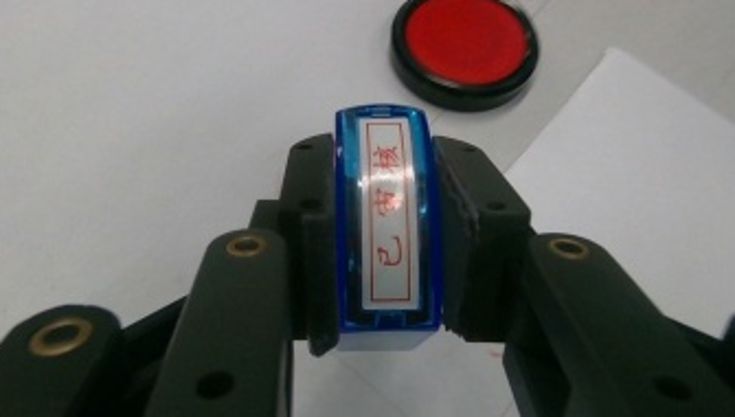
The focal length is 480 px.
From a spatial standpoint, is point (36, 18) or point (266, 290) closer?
point (266, 290)

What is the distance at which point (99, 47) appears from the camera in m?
0.225

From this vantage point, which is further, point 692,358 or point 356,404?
point 356,404

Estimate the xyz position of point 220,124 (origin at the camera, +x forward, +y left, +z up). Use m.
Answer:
(0.210, 0.066, 0.038)

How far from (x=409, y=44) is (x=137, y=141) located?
5.06 inches

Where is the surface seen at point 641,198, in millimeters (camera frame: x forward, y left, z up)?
(206, -116, 4)

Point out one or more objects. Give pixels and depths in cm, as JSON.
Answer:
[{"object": "blue stamp", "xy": [387, 231], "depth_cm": 8.3}]

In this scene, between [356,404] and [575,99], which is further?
[575,99]

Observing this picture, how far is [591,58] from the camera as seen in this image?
238 mm

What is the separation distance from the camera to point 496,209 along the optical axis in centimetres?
8.3

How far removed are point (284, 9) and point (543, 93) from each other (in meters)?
0.133

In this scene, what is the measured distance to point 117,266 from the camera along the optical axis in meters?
0.180

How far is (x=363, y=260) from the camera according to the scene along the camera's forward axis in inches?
3.28

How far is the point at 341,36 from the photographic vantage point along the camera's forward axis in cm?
23.6

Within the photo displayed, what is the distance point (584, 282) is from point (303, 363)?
12.2 centimetres

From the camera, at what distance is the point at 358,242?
8.3 cm

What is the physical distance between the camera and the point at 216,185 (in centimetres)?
19.7

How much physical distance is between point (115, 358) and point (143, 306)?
5.05 inches
